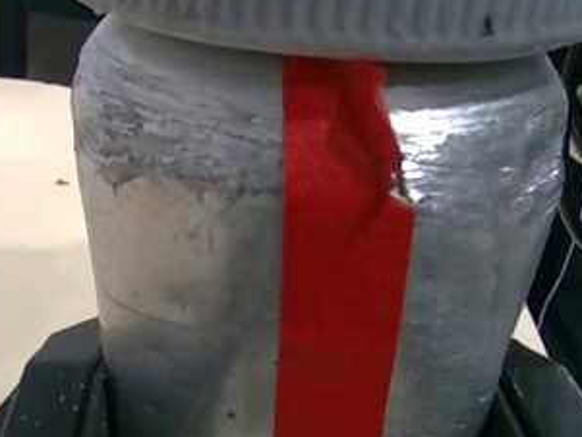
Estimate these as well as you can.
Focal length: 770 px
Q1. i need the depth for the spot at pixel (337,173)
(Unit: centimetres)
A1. Approx. 5.8 cm

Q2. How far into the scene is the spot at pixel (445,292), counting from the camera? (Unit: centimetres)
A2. Approx. 6.2 cm

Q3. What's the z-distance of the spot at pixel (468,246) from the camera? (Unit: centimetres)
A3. Approx. 6.2 cm

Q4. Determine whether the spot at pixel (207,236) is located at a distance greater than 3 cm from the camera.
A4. Yes

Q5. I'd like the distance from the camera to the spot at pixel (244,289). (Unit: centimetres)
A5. Approx. 6.1 cm

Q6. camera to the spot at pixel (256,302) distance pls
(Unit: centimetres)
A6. Approx. 6.1 cm

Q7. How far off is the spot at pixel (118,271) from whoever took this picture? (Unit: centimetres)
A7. Approx. 6.7 cm

